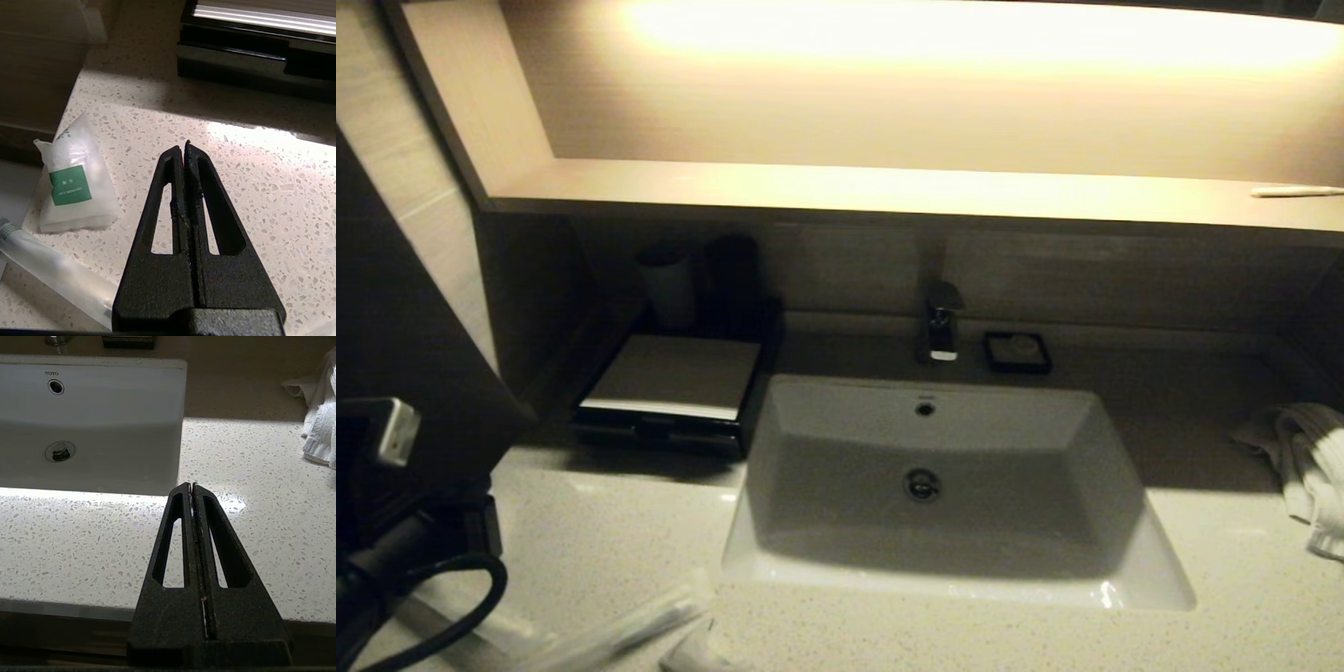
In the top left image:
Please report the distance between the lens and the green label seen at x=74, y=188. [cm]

23.9 cm

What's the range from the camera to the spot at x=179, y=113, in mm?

294 mm

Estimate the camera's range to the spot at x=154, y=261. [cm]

7.9 cm

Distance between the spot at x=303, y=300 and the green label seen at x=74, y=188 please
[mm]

190 mm

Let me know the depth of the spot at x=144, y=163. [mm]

276 mm

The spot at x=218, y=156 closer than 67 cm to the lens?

Yes

